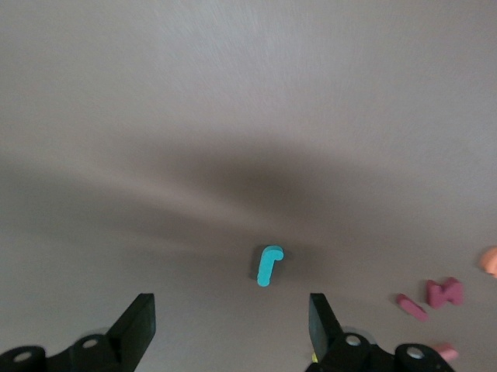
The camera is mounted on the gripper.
**Question:** hand lined up w/ the teal letter at 269,265 to within 0.011 m? Yes or no?
**Answer:** No

**Question:** How far does the arm still need to advance before the fingertips are even with the teal letter at 269,265?
**Answer:** That'd be 0.063 m.

